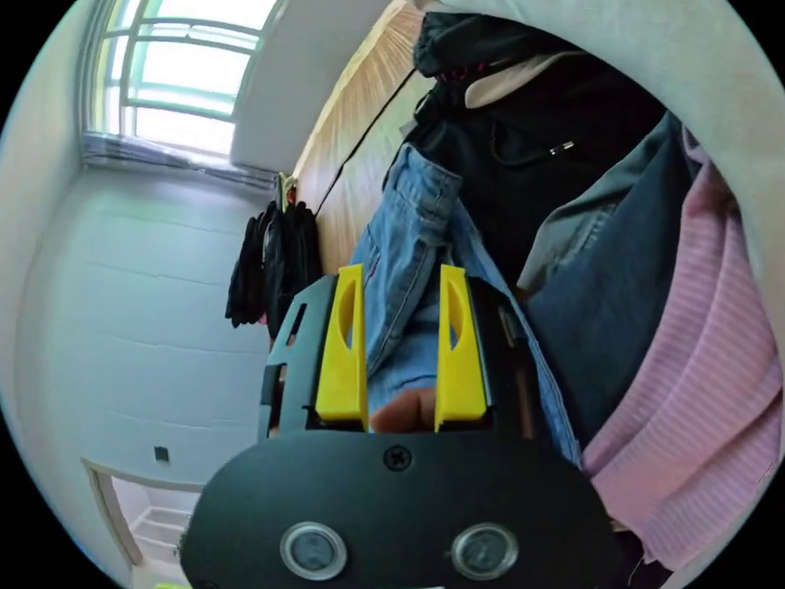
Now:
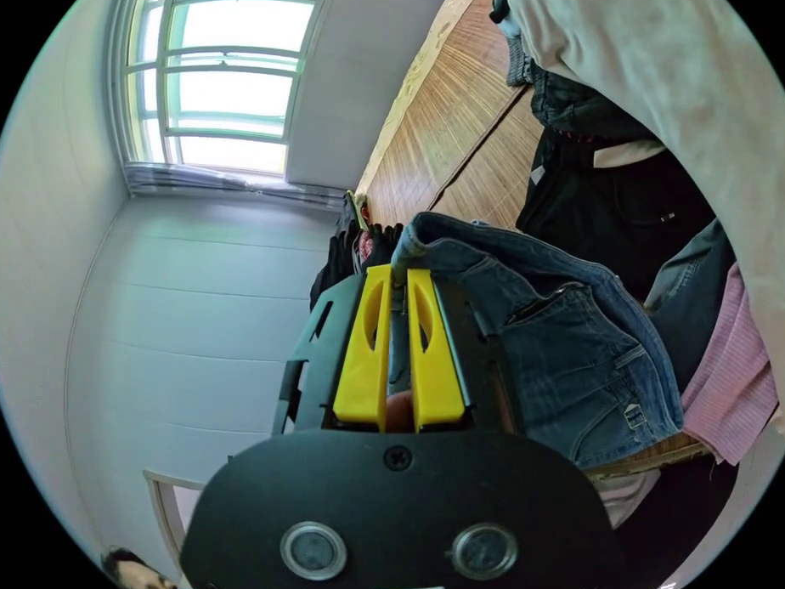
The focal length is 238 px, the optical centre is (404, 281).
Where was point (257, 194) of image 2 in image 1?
[200, 173]
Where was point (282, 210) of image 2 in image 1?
[222, 191]
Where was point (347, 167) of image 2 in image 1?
[286, 150]
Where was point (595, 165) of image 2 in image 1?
[468, 104]
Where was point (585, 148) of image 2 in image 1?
[458, 86]
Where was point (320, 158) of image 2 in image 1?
[265, 141]
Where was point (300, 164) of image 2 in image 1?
[244, 145]
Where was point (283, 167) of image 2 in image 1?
[228, 148]
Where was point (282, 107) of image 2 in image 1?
[235, 85]
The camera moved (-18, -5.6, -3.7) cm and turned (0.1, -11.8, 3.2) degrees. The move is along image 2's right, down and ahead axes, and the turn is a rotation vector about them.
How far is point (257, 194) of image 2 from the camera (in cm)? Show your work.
In image 1: (200, 173)
Lens distortion: too large to triangulate
Estimated depth ≈ 244.6 cm
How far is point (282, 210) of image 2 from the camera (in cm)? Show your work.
In image 1: (222, 191)
Lens distortion: too large to triangulate
Estimated depth ≈ 269.3 cm
